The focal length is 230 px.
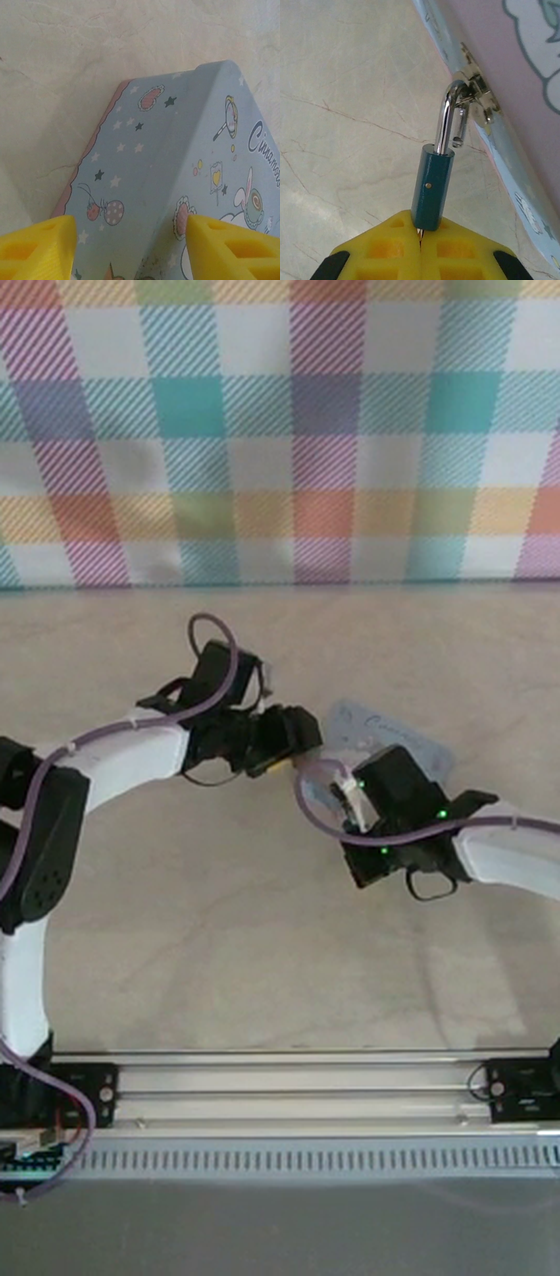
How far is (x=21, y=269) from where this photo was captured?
5.4cm

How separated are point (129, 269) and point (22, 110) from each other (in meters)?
0.092

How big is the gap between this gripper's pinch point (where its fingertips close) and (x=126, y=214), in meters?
0.006

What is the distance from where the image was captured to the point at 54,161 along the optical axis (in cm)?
13.2

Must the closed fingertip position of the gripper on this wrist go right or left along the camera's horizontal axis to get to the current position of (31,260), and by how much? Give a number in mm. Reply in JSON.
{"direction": "left", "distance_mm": 25}

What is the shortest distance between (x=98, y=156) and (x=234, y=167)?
0.248 ft

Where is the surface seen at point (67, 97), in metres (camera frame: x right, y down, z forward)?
(-0.043, -0.025, 0.134)

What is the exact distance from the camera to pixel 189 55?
8.48 inches

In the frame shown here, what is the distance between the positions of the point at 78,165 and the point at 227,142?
86 mm

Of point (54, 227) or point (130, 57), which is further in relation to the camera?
point (130, 57)

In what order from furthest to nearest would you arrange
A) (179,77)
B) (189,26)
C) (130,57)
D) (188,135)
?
1. (189,26)
2. (130,57)
3. (179,77)
4. (188,135)

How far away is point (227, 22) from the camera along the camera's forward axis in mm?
260

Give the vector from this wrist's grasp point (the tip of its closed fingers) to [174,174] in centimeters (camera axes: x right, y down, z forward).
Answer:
(1.7, -2.1, 0.1)

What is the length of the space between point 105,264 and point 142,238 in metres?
0.019

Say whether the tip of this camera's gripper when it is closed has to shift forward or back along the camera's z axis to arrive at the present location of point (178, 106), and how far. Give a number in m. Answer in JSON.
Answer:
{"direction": "forward", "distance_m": 0.021}

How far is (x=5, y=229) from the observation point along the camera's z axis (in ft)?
0.380

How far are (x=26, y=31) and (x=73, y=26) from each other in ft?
0.094

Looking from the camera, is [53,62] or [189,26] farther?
[189,26]

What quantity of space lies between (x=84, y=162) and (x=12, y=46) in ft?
0.237

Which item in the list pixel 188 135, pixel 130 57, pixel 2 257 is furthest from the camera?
pixel 130 57

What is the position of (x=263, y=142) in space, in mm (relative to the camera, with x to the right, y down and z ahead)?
(80, 2, 152)

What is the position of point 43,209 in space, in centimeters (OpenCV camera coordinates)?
(-5.6, 4.0, 13.0)

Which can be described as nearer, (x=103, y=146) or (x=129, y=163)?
(x=129, y=163)

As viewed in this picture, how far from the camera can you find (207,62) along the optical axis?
23.7 centimetres

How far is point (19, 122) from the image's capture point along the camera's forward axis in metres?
0.116

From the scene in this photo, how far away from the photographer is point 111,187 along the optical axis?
0.111 metres

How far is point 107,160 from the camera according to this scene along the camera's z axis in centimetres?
12.4
